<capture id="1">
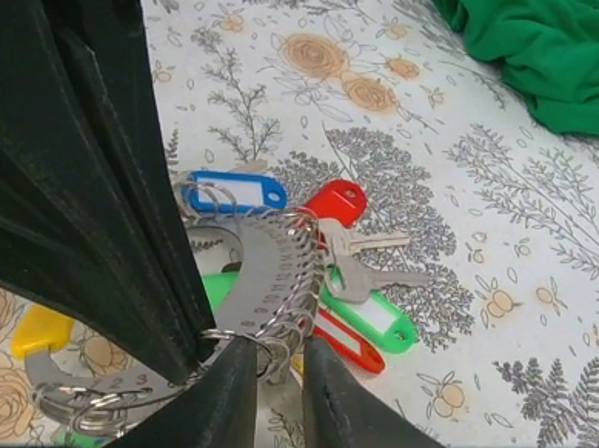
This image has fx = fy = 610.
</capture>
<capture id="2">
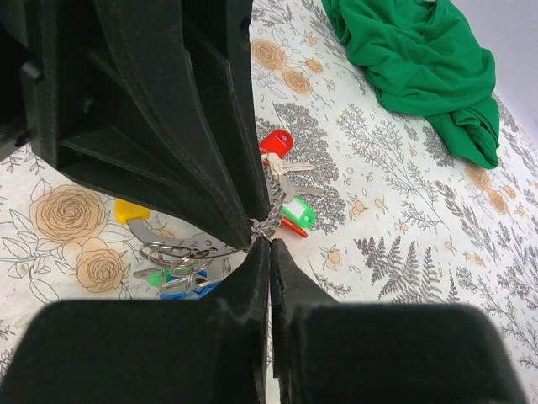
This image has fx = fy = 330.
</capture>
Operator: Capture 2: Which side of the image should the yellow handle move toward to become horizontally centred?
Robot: Right
